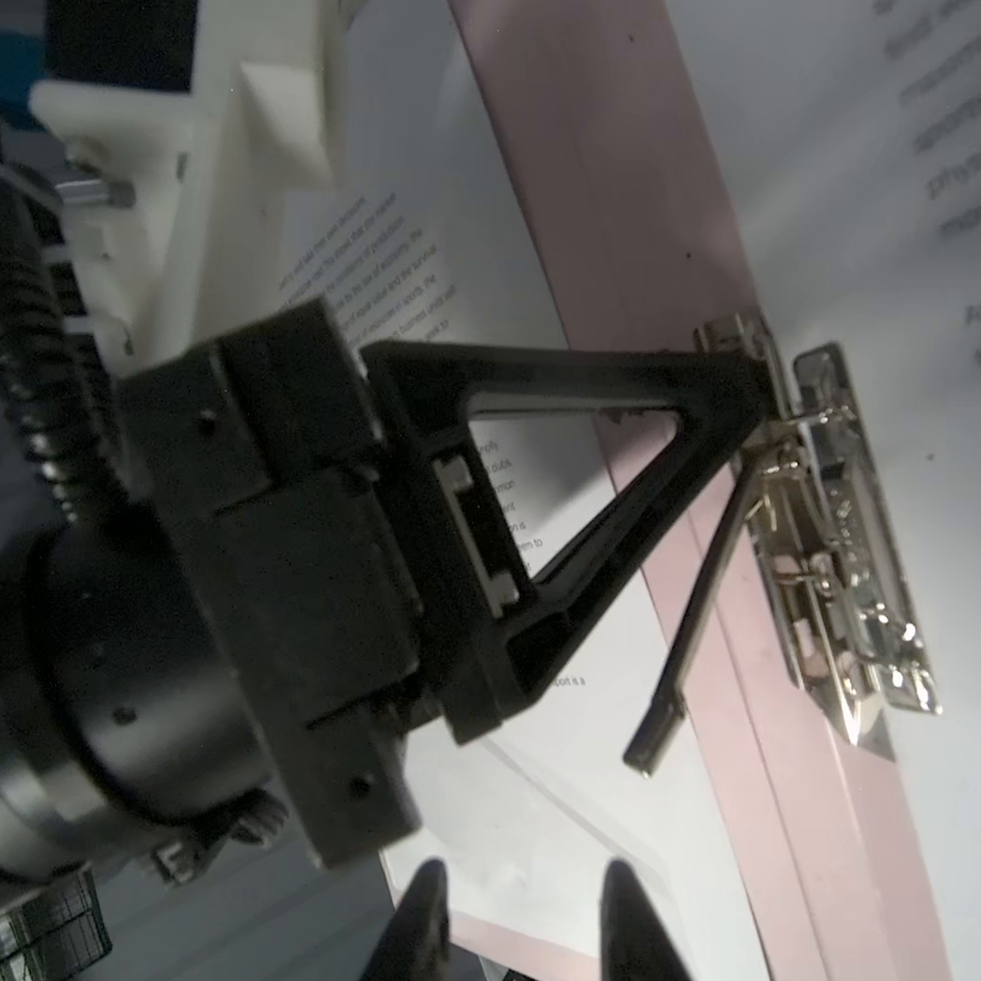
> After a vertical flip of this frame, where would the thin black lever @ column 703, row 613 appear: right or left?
right
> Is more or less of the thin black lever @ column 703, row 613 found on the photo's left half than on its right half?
less
